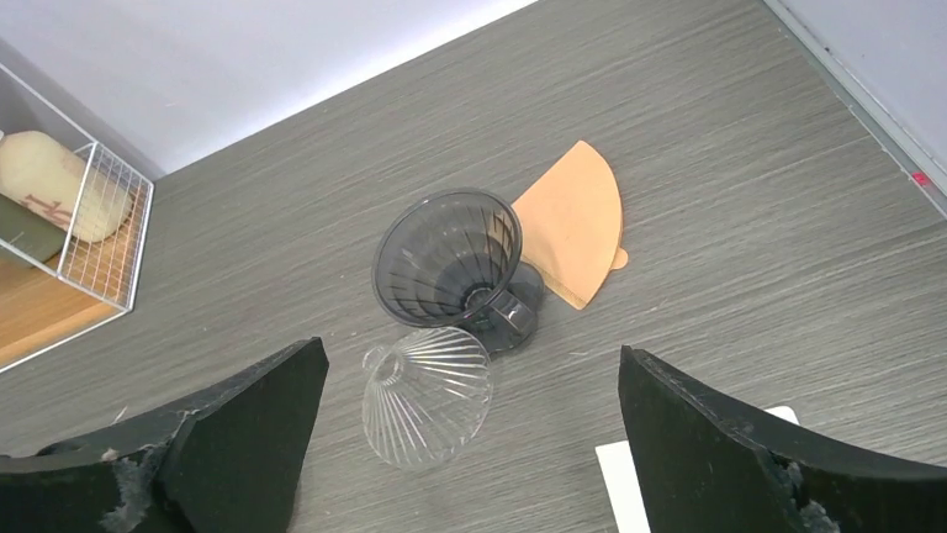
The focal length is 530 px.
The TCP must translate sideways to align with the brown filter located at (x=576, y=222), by 3.1 inches right.
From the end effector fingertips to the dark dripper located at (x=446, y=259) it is 10.1 inches.
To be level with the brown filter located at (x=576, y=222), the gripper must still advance 9.1 inches.
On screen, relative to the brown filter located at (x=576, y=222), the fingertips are lower.
